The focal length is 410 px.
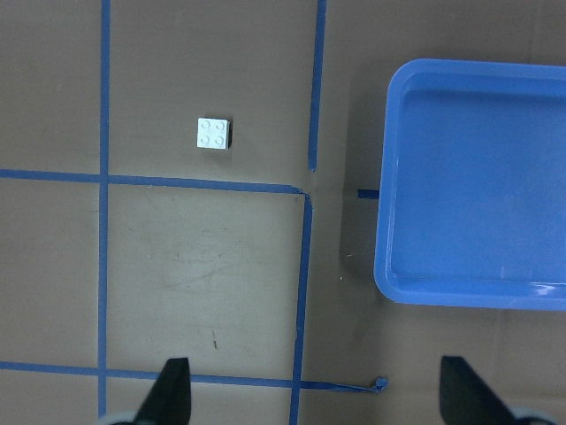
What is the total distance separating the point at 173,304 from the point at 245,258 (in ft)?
0.343

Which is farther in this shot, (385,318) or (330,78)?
(385,318)

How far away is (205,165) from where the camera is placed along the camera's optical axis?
1.568 ft

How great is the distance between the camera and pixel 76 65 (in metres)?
0.465

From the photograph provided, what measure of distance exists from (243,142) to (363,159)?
141 mm

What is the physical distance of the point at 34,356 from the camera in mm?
506

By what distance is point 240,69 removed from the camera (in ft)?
1.525

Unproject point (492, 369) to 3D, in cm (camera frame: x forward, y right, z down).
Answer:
(50.4, 25.5, 19.1)

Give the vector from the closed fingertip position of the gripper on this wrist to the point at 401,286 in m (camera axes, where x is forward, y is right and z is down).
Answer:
(0.310, 0.120, 0.025)

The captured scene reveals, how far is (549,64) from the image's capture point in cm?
46.1

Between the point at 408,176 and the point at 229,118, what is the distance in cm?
21.7

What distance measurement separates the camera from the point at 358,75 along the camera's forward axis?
0.464 meters

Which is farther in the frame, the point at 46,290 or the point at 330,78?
the point at 46,290

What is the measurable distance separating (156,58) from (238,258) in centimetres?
24.8

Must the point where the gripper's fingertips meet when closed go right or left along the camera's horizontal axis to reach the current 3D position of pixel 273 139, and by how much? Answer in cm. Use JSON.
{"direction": "left", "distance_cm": 2.6}

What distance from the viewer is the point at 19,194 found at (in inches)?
19.00

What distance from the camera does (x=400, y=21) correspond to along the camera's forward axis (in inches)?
18.00

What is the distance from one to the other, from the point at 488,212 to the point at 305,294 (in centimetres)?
23.5

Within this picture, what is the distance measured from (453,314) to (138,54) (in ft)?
1.568

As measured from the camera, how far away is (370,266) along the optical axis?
0.490m

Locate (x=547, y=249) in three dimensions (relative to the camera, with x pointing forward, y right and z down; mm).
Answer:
(484, 311, 41)

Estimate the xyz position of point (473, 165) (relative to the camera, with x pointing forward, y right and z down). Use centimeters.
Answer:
(47.4, 21.8, -5.7)

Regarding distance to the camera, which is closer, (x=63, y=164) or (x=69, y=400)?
(x=63, y=164)

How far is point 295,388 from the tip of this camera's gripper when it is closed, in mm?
382

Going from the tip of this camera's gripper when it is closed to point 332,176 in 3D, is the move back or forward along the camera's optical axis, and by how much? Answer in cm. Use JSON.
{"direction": "forward", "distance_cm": 31.8}
